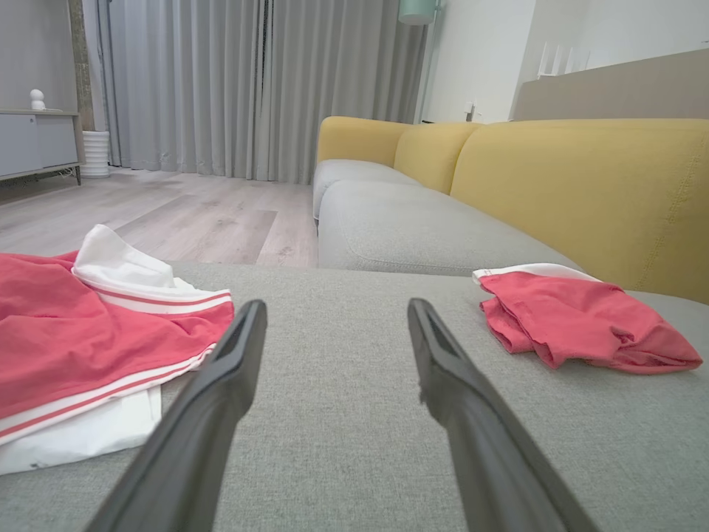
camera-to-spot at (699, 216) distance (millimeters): 696
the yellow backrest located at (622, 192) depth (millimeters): 807
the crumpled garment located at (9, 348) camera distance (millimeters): 196
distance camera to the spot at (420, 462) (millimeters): 217
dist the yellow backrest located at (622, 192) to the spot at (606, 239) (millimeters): 104
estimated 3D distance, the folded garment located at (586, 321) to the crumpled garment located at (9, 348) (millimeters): 439
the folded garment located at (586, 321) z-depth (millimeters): 333
